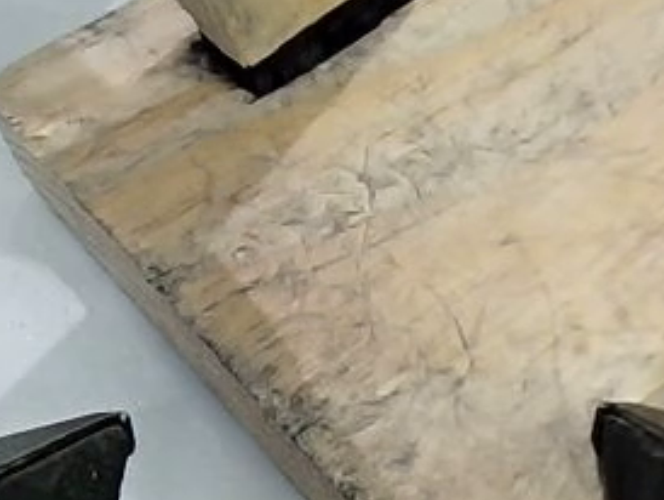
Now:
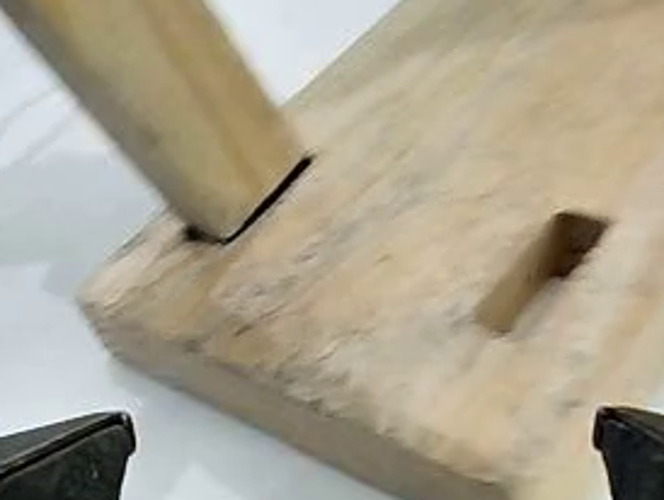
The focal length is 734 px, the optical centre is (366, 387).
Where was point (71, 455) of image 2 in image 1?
on the gripper
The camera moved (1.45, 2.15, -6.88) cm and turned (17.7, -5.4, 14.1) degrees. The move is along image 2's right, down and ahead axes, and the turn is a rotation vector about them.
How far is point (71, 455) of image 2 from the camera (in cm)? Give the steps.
Same point in image 1: it moves with the camera, so can't triangulate
Depth by eye ≈ 8.5 cm
